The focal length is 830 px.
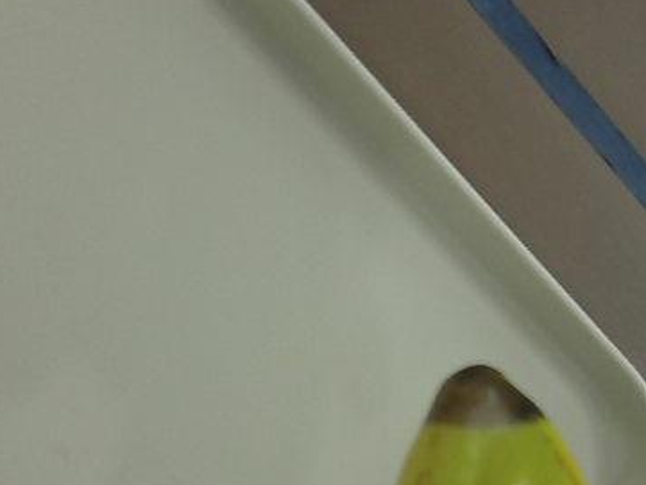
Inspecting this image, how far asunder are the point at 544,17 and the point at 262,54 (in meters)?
0.08

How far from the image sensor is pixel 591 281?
0.749ft

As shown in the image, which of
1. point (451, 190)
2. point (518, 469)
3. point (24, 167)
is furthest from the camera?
point (451, 190)

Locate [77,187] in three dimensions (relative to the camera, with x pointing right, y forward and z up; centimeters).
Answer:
(-5.3, 18.9, 1.2)

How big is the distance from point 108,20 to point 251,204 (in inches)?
1.97

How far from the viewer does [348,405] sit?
0.20 meters

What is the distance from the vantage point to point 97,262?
19.0cm

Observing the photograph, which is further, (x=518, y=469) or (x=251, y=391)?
(x=251, y=391)

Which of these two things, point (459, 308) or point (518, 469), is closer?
point (518, 469)

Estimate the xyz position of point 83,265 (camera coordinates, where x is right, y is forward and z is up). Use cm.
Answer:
(-5.2, 18.9, -0.5)

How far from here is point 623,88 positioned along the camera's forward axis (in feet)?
0.76

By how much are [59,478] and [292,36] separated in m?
0.11

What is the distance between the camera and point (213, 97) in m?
0.20

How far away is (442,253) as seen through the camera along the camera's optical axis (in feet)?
0.70

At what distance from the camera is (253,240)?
0.20 meters

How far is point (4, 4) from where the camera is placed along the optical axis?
0.19 meters

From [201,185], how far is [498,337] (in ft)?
0.28

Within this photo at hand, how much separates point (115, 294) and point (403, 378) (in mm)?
72

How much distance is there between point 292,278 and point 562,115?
0.09 metres

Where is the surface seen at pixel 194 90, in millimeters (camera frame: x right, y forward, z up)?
(-29, 197, 34)

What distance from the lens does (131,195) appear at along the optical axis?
19.2 centimetres

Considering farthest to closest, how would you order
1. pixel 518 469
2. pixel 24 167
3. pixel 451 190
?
pixel 451 190 > pixel 24 167 > pixel 518 469
